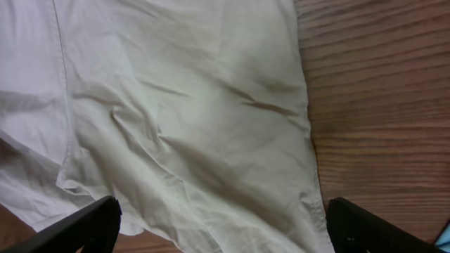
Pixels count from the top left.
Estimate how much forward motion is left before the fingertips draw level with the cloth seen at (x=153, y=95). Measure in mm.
Around 189 millimeters

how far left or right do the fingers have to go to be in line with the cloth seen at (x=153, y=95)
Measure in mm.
Left by 84 millimeters

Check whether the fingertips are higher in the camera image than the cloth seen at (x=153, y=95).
No

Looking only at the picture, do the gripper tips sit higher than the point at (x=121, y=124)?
No

